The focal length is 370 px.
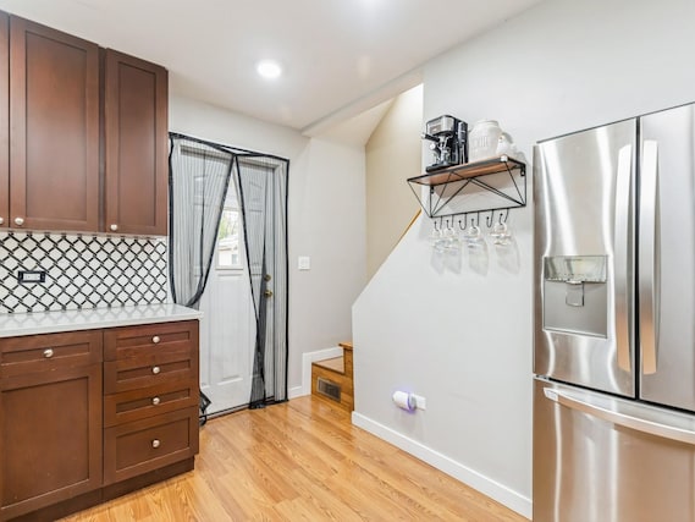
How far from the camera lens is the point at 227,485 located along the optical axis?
2.08 m

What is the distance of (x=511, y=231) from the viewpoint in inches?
75.7

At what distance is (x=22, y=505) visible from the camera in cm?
171

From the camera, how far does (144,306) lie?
2596mm

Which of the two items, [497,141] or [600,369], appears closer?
[600,369]

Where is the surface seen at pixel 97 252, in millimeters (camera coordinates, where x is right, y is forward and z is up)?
(-1642, 2457, 56)

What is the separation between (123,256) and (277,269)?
47.6 inches

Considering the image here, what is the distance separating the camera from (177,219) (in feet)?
9.13

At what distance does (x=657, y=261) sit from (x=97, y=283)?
294 cm

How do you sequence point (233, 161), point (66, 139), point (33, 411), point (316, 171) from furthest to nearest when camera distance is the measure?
point (316, 171) > point (233, 161) > point (66, 139) > point (33, 411)

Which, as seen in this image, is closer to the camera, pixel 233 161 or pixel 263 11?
pixel 263 11

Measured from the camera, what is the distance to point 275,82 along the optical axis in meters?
2.62

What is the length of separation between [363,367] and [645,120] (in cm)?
220

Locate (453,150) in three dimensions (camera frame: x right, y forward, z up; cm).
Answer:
(60, 209, 62)

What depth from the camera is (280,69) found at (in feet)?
8.06

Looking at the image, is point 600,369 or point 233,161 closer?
point 600,369

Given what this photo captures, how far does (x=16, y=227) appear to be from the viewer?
195 cm

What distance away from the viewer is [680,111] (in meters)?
1.18

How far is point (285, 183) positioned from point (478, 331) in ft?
7.06

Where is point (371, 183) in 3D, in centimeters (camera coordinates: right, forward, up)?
(26, 398, 82)

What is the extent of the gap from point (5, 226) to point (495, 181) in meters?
2.55

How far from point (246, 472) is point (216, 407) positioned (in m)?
0.96

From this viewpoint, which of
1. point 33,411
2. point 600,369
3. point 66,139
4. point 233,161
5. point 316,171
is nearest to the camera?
point 600,369
